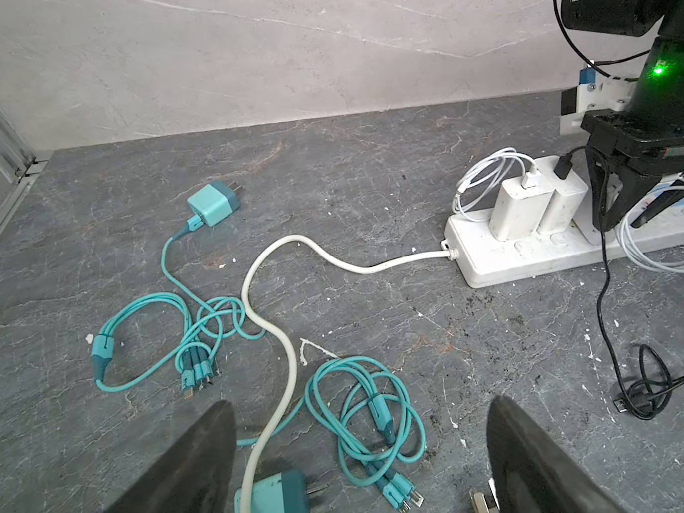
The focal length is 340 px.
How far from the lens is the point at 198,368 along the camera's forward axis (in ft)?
1.019

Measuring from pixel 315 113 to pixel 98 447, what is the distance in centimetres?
50.3

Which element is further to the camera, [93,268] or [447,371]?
[93,268]

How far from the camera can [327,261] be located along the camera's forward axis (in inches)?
15.04

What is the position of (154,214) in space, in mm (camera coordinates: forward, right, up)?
(443, -239, 52)

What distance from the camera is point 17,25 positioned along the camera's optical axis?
0.441 meters

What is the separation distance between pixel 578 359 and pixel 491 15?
1.671ft

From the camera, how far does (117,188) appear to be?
47.5 centimetres

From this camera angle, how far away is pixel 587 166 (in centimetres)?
30.0

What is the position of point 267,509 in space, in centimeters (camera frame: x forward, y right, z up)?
(23.1, -4.7, -15.2)

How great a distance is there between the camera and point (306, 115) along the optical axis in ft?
1.921

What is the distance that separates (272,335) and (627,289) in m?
0.370

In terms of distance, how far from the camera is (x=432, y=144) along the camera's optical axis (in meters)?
0.503

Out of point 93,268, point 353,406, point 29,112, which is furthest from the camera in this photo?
point 29,112

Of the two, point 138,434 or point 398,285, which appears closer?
point 138,434

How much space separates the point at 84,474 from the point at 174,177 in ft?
1.101

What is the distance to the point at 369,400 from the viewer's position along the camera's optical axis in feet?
0.929

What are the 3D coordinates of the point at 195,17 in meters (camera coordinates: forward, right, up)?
(0.460, -0.203, 0.313)

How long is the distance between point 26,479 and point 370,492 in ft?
0.842

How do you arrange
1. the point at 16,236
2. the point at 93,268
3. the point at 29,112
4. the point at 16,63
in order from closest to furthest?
the point at 93,268 < the point at 16,236 < the point at 16,63 < the point at 29,112

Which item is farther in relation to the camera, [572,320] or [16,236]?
[16,236]

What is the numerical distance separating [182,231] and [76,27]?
1.004 feet

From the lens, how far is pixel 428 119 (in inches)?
21.60
